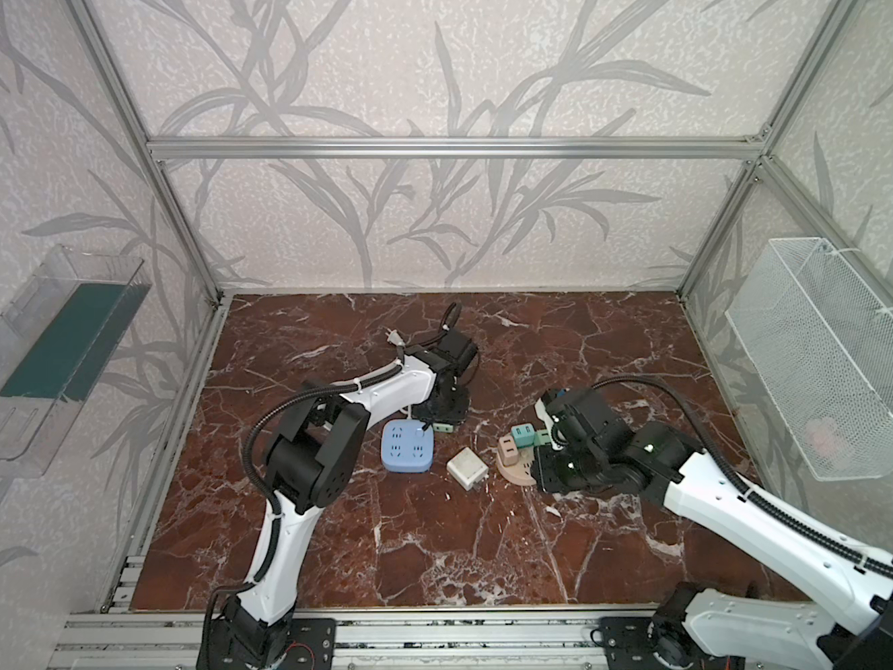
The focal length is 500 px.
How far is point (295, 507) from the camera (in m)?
0.57
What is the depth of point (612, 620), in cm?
77.0
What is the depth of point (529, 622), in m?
0.79
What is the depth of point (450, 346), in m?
0.83
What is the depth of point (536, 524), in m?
0.88
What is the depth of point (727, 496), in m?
0.49
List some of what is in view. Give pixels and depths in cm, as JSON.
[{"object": "aluminium frame", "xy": [322, 647], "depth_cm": 74.4}, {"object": "white plug adapter", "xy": [466, 466], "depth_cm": 91.5}]
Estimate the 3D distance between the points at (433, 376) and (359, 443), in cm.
18.6
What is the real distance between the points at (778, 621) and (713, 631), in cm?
9.7
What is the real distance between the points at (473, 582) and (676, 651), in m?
0.30
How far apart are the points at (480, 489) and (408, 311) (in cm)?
47.9
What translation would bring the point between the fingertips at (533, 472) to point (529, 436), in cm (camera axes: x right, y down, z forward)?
1.8, -3.5, 11.3
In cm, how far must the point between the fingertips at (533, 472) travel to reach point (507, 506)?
14.2
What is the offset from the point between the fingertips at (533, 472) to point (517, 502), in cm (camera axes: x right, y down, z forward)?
-0.6, 8.6, 11.3
